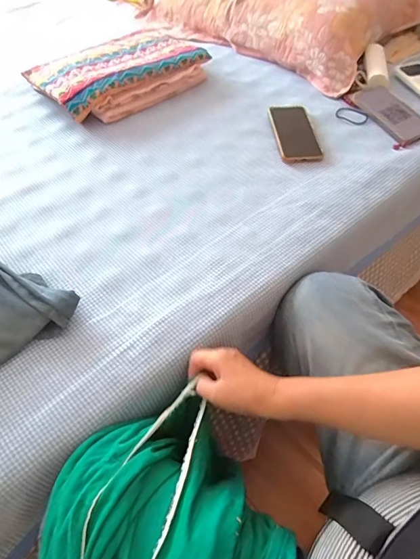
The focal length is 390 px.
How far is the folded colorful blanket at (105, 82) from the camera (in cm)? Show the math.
Opposite edges: (54, 100), (204, 49)
Real size across the view ≈ 36.1 cm
Size in pixels = √((204 - 54)² + (100 - 49)²) = 158 px
Depth = focal length · real size / size in pixels = 390 · 36.1 / 158 = 89.1 cm
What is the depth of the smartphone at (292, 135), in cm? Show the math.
Opposite edges: (285, 106), (304, 161)
Real size across the view ≈ 11.4 cm
Size in pixels = √((304 - 285)² + (161 - 106)²) = 58 px
Depth = focal length · real size / size in pixels = 390 · 11.4 / 58 = 76.7 cm
